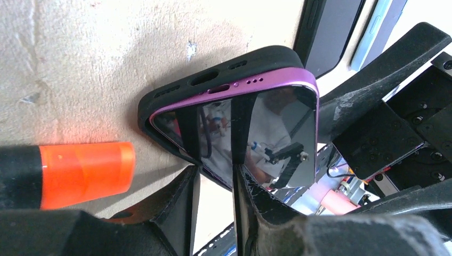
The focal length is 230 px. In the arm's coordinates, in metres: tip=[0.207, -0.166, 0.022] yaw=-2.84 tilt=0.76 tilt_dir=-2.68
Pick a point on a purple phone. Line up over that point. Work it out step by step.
Purple phone: at (280, 159)
Going straight down, the gripper lands at: (217, 168)
Error right in the picture ≈ 0.023 m
Error up in the picture ≈ 0.015 m
Picture right, in the arm's axes = (cos(yaw), sin(yaw)) = (cos(-2.84), sin(-2.84)) = (-0.955, -0.297)
Picture up, in the arm's axes = (-sin(yaw), cos(yaw)) = (0.297, -0.955)
Move = error right · picture right + error up · picture up = 0.023 · (-0.955, -0.297) + 0.015 · (0.297, -0.955) = (-0.018, -0.021) m
Goal = tip + move = (0.207, -0.166) + (-0.018, -0.021) = (0.189, -0.187) m
Length of the move = √((-0.018)² + (-0.021)²) = 0.028 m
Lined up already (within 0.02 m)? 0.028 ≥ 0.02, so no
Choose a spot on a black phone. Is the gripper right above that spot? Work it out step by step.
Black phone: at (330, 16)
Going straight down, the gripper lands at: (217, 168)
Error right in the picture ≈ 0.108 m
Error up in the picture ≈ 0.073 m
Picture right, in the arm's axes = (cos(yaw), sin(yaw)) = (cos(-2.84), sin(-2.84)) = (-0.955, -0.297)
Picture up, in the arm's axes = (-sin(yaw), cos(yaw)) = (0.297, -0.955)
Move = error right · picture right + error up · picture up = 0.108 · (-0.955, -0.297) + 0.073 · (0.297, -0.955) = (-0.081, -0.102) m
Goal = tip + move = (0.207, -0.166) + (-0.081, -0.102) = (0.126, -0.268) m
Length of the move = √((-0.081)² + (-0.102)²) = 0.130 m
Lined up (within 0.02 m)? 0.130 ≥ 0.02, so no
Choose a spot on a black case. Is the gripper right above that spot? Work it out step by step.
Black case: at (272, 58)
Going straight down, the gripper lands at: (217, 168)
Error right in the picture ≈ 0.014 m
Error up in the picture ≈ 0.077 m
Picture right, in the arm's axes = (cos(yaw), sin(yaw)) = (cos(-2.84), sin(-2.84)) = (-0.955, -0.297)
Picture up, in the arm's axes = (-sin(yaw), cos(yaw)) = (0.297, -0.955)
Move = error right · picture right + error up · picture up = 0.014 · (-0.955, -0.297) + 0.077 · (0.297, -0.955) = (0.009, -0.078) m
Goal = tip + move = (0.207, -0.166) + (0.009, -0.078) = (0.216, -0.244) m
Length of the move = √(0.009² + (-0.078)²) = 0.079 m
Lined up (within 0.02 m)? 0.079 ≥ 0.02, so no
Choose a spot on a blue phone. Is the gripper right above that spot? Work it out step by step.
Blue phone: at (380, 10)
Going straight down, the gripper lands at: (217, 168)
Error right in the picture ≈ 0.225 m
Error up in the picture ≈ 0.058 m
Picture right, in the arm's axes = (cos(yaw), sin(yaw)) = (cos(-2.84), sin(-2.84)) = (-0.955, -0.297)
Picture up, in the arm's axes = (-sin(yaw), cos(yaw)) = (0.297, -0.955)
Move = error right · picture right + error up · picture up = 0.225 · (-0.955, -0.297) + 0.058 · (0.297, -0.955) = (-0.198, -0.122) m
Goal = tip + move = (0.207, -0.166) + (-0.198, -0.122) = (0.009, -0.288) m
Length of the move = √((-0.198)² + (-0.122)²) = 0.233 m
Lined up (within 0.02 m)? 0.233 ≥ 0.02, so no
